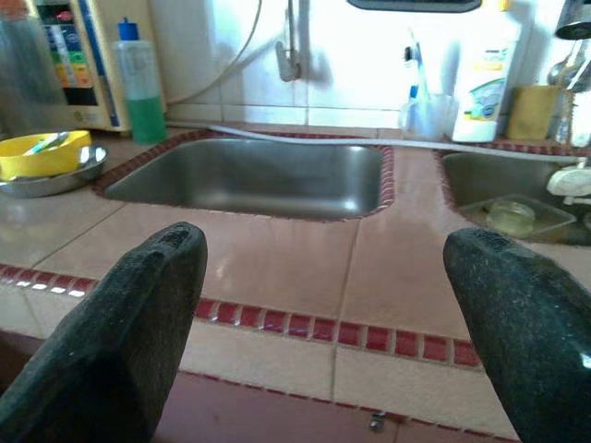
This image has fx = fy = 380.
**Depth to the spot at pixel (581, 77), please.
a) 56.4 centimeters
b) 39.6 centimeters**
a

